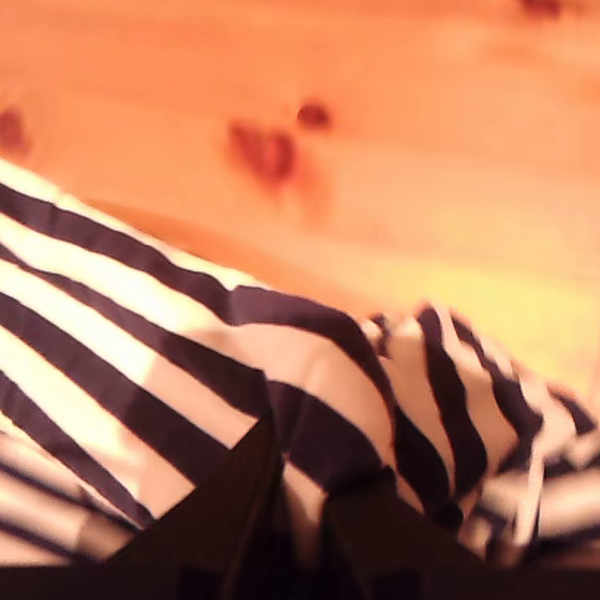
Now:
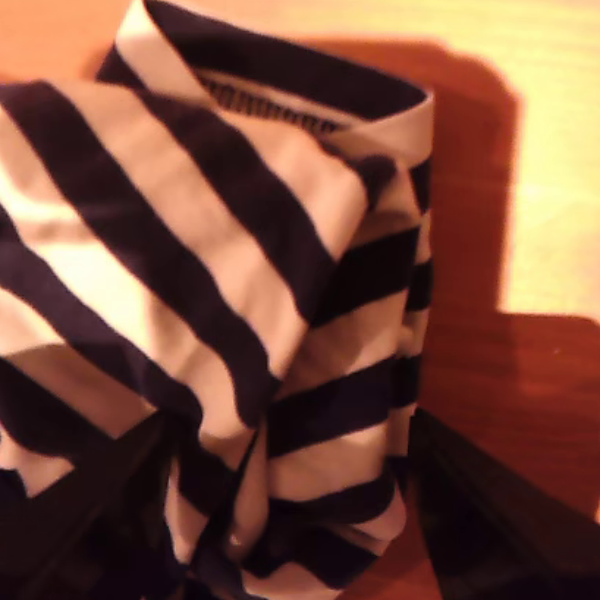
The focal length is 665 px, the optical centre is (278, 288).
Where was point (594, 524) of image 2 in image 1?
on the gripper
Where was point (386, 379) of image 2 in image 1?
moved
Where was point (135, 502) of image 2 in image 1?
on the gripper
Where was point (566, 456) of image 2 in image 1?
out of view
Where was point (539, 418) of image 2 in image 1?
out of view
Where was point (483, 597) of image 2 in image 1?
on the gripper
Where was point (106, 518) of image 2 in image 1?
on the gripper
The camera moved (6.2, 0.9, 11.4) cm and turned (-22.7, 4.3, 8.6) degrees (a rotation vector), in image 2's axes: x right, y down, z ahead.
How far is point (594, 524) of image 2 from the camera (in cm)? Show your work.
In image 1: it moves with the camera, so can't triangulate
Depth ≈ 8.8 cm
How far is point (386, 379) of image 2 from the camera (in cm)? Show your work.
In image 1: it moved, so can't triangulate
Depth ≈ 12.0 cm
